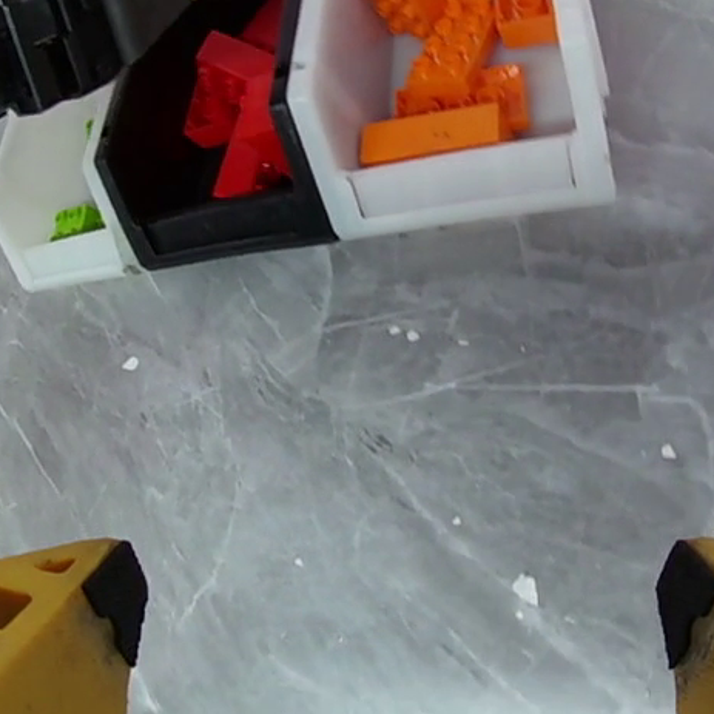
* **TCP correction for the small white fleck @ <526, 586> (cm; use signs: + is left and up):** -4.8, -13.1
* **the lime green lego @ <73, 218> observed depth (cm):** 38.6
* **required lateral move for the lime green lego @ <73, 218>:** left
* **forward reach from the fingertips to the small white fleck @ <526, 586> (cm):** 8.5
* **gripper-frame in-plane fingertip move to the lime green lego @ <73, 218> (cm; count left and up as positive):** 21.5, -6.7
